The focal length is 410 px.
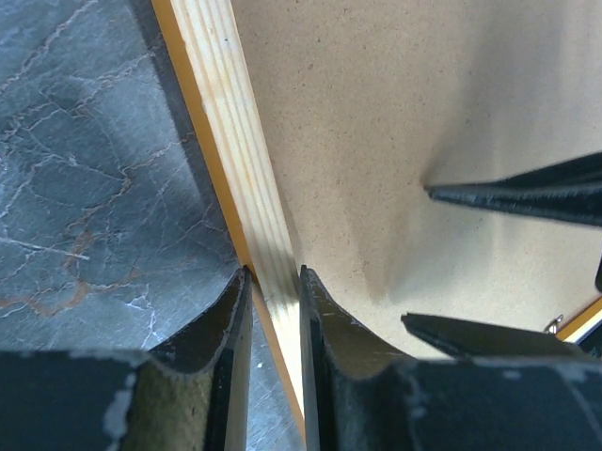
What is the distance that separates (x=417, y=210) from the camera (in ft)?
0.595

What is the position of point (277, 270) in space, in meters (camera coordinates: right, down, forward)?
(-0.008, 0.016, 0.143)

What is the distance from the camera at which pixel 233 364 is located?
0.237ft

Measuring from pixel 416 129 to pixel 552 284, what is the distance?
19.3cm

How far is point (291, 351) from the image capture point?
161mm

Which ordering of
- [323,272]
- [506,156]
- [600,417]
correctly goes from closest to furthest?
[600,417]
[323,272]
[506,156]

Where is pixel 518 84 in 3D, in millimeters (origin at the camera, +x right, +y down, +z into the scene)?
(97, -63, 185)

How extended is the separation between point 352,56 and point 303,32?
20mm

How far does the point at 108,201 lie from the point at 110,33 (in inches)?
1.84

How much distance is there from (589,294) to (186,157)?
1.120 ft

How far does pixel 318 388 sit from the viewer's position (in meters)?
0.071

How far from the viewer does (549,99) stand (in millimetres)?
201

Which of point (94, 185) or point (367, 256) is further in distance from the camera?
point (367, 256)

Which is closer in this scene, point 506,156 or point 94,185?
point 94,185

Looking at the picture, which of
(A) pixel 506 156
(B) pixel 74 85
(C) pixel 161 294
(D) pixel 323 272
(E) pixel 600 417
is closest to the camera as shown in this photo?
(E) pixel 600 417

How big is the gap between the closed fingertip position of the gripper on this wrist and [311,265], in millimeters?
18

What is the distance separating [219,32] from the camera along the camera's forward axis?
4.05 inches

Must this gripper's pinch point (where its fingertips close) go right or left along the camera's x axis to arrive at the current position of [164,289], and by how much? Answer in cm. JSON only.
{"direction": "left", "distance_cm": 3.9}

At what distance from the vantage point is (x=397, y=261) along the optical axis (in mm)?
188

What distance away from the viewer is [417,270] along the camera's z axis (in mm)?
199

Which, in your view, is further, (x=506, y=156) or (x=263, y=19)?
(x=506, y=156)

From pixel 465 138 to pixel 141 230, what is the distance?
0.138 meters

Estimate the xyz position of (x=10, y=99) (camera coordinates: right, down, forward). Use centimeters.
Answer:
(-7.2, -3.2, 9.7)

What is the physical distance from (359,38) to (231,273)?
0.094m

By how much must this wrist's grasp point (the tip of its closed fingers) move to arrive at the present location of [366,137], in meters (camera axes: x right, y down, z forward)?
(0.033, -0.051, 0.001)

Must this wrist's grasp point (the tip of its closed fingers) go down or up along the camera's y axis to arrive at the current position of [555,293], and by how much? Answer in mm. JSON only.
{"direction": "down", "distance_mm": 29}

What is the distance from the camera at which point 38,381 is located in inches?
1.23
